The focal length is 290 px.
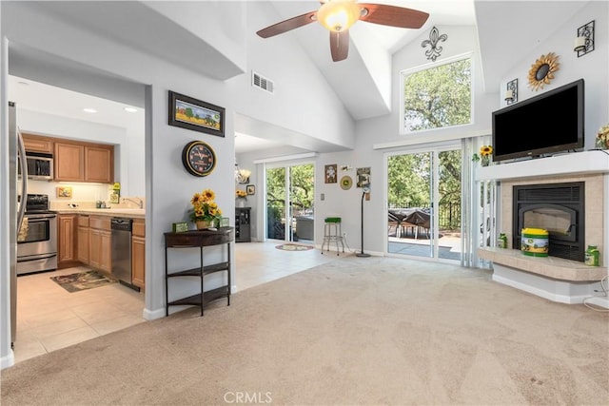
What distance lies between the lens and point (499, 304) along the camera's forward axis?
2.99 meters

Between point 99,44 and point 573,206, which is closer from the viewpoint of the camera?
point 99,44

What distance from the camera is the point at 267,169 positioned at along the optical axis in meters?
7.89

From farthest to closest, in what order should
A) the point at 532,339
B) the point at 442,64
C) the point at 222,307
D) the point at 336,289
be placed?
the point at 442,64 → the point at 336,289 → the point at 222,307 → the point at 532,339

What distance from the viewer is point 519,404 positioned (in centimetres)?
152

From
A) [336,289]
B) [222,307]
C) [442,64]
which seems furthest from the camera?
[442,64]

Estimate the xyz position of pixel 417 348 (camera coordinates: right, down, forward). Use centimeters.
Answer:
(82, 106, 210)

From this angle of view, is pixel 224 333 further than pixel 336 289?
No

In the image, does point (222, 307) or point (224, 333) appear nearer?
point (224, 333)

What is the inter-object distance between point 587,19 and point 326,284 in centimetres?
421

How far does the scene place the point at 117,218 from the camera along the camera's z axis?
348 centimetres

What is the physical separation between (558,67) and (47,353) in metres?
5.75

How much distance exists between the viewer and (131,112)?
183 inches

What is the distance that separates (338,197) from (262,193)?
2.54m

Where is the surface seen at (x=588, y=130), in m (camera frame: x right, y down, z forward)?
(3.14, -0.80, 3.17)

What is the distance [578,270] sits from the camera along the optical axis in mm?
2908

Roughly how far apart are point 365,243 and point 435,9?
13.7ft

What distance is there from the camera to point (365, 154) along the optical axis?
5891mm

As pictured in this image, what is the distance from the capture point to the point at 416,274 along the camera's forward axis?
425 cm

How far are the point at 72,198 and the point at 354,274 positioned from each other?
5.04 meters

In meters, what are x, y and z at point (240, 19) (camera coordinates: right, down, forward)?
(-0.66, -1.87, 2.92)

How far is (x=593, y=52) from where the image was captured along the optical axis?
3.11 meters

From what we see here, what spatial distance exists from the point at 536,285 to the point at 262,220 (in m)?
5.97
